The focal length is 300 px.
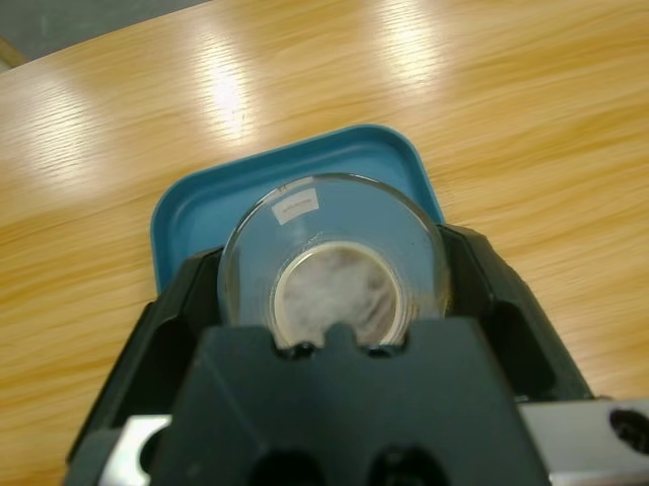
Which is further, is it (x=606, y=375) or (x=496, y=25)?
(x=496, y=25)

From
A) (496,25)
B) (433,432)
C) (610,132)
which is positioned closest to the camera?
(433,432)

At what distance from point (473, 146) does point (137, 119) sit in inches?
9.25

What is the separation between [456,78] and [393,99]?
0.04 meters

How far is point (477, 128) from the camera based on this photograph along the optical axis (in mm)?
193

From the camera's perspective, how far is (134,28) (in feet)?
0.79

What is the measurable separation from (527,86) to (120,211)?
0.28m

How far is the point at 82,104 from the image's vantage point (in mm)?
227

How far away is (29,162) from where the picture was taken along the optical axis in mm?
220

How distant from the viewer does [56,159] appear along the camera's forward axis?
21.8 cm

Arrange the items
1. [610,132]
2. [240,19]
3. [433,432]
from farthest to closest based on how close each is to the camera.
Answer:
1. [240,19]
2. [610,132]
3. [433,432]

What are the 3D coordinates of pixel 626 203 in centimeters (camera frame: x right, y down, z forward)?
(17.4, -3.5, 17.3)

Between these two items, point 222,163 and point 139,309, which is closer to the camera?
point 139,309

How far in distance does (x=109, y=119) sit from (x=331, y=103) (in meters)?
0.17

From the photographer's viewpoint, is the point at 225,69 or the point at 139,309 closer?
the point at 139,309

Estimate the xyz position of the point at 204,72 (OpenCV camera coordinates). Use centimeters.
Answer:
(-9.5, -14.2, 22.4)

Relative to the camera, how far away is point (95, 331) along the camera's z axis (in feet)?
0.59

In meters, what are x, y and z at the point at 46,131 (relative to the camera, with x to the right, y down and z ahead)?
(-0.220, -0.101, 0.225)

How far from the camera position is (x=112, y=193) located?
0.20 meters

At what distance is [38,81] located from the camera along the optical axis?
0.784 feet

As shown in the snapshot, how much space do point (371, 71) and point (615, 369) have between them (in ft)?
0.76

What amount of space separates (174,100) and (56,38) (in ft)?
6.21

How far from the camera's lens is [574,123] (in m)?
0.19
